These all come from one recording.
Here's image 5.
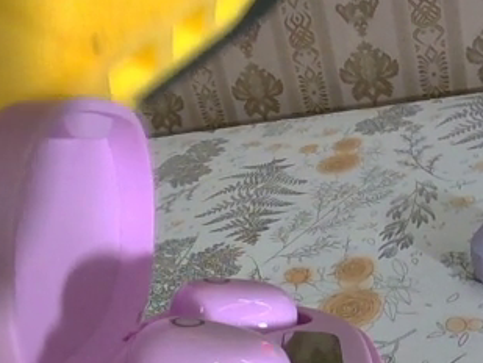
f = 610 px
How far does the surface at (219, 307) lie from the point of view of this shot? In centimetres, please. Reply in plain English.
Close to 8.6 centimetres.
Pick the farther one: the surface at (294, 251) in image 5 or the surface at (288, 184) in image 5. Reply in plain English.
The surface at (288, 184) in image 5 is farther.
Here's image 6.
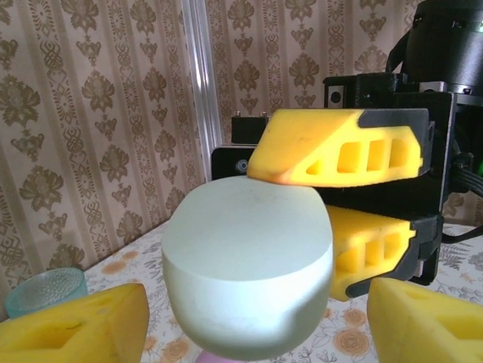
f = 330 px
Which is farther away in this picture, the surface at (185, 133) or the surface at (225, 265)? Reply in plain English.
The surface at (185, 133) is farther.
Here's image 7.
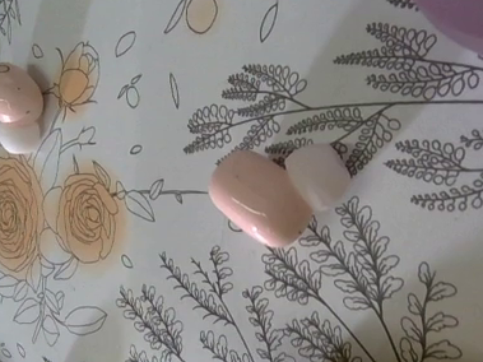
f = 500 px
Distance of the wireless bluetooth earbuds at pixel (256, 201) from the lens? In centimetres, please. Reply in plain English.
Maybe 9.1 centimetres.
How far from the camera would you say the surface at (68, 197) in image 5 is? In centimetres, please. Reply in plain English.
Maybe 9.1 centimetres.
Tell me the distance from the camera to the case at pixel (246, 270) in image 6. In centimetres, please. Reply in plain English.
Depth: 6.1 centimetres.
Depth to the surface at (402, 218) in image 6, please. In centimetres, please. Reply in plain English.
Approximately 13.1 centimetres.
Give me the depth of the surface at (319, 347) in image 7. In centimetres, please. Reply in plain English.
9.9 centimetres.
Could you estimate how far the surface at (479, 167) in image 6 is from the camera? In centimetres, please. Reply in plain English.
Maybe 21.9 centimetres.
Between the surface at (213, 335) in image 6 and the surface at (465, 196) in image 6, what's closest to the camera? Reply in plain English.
I'd say the surface at (213, 335) in image 6.
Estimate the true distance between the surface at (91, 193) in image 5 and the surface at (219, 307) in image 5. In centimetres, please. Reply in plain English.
Roughly 2.9 centimetres in a straight line.
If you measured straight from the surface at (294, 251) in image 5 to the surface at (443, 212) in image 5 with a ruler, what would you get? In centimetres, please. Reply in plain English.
About 11.2 centimetres apart.
